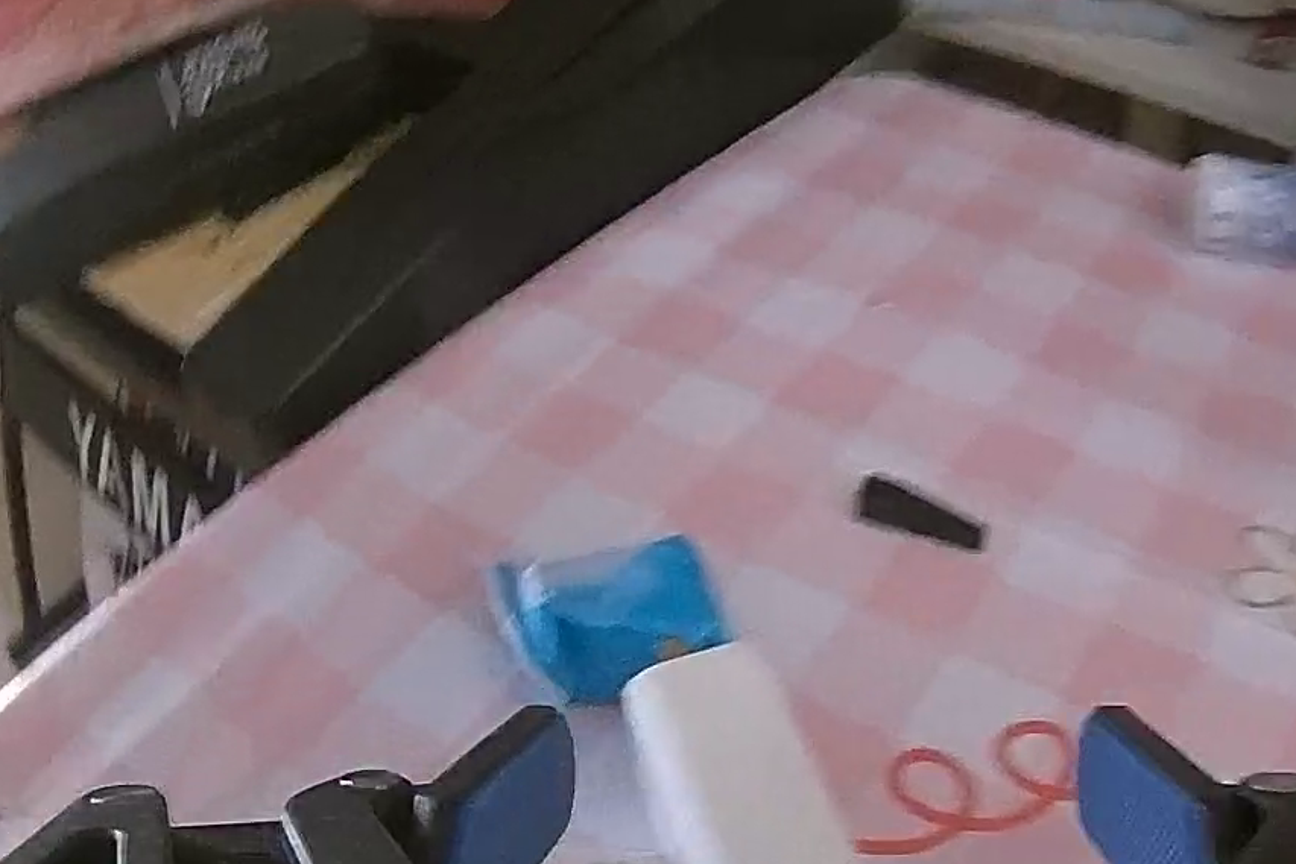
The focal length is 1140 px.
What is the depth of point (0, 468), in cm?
129.5
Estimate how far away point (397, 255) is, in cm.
32.0
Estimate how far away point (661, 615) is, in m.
0.227
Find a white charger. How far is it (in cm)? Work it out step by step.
Position in the image: (737, 794)
Endpoints: (666, 851), (825, 786)
Apparent size = sqrt((825 - 666)^2 + (851 - 786)^2) = 172 px
Physical size ≈ 2.8 cm
Distance from the camera = focal length * physical size / apparent size = 1140 * 2.8 / 172 = 18.6 cm
